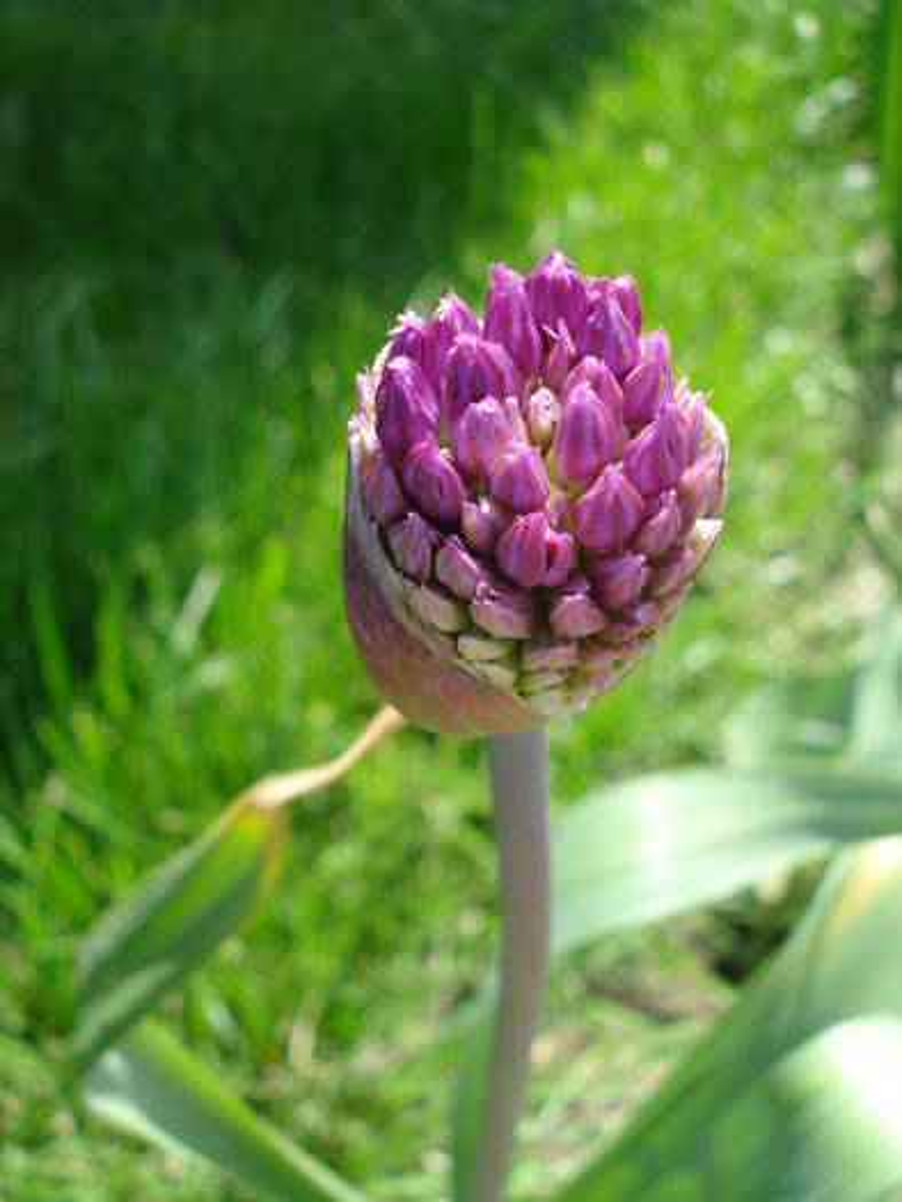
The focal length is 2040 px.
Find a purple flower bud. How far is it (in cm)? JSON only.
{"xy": [511, 319], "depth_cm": 19.3}
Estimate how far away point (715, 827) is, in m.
0.269
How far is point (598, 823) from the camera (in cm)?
28.0
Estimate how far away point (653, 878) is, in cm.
26.7
